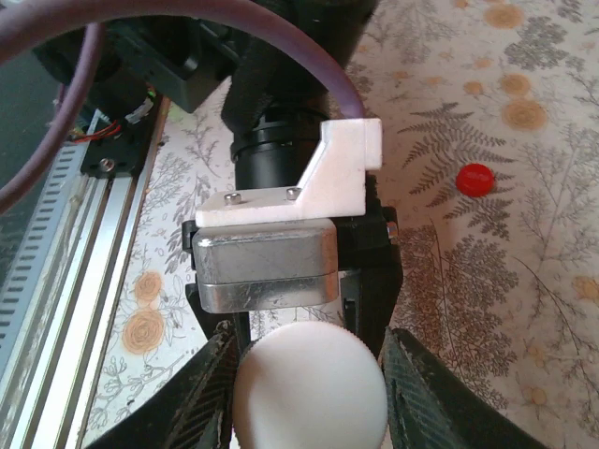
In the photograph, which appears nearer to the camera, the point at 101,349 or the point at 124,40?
the point at 124,40

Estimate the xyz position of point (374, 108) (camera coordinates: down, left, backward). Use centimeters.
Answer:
(-12.6, -7.8, -38.6)

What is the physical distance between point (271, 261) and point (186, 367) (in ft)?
0.123

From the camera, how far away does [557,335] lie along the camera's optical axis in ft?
0.867

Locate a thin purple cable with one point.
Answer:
(323,64)

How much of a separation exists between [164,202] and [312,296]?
12.37 inches

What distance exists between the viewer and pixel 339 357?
0.091 metres

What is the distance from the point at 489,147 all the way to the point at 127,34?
0.312 m

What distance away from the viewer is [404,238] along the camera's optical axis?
31.7 centimetres

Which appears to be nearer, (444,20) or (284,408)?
(284,408)

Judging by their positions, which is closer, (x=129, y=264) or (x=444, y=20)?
(x=129, y=264)

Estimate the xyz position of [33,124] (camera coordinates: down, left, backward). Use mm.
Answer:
(-132, 342, -460)

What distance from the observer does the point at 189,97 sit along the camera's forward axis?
197 millimetres

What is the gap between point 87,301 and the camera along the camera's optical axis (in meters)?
0.339

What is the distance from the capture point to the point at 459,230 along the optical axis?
1.023ft

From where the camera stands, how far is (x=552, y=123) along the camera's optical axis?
34.3cm

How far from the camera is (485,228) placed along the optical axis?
30.9 cm

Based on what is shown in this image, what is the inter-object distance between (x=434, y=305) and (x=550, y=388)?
92mm
